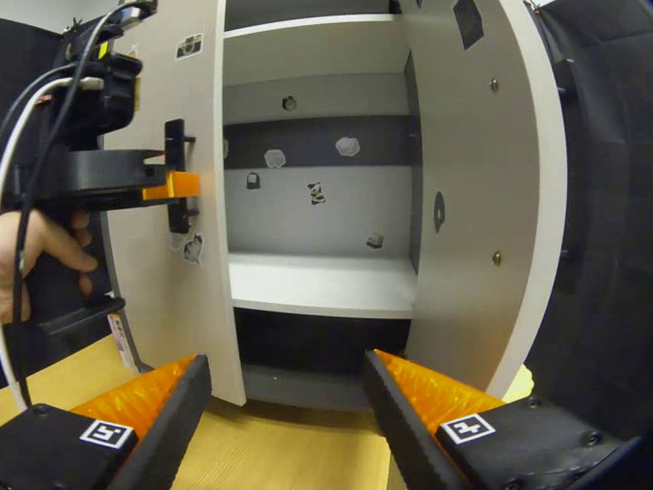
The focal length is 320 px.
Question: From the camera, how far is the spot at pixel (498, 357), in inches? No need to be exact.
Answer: about 5 in

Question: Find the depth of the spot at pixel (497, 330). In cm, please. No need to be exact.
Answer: about 14 cm

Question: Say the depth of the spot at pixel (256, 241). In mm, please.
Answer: about 719 mm

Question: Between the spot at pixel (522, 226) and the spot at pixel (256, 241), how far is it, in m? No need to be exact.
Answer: about 0.65 m

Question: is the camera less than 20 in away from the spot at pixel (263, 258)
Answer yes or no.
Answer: no

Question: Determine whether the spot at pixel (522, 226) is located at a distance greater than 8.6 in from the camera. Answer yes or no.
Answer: no

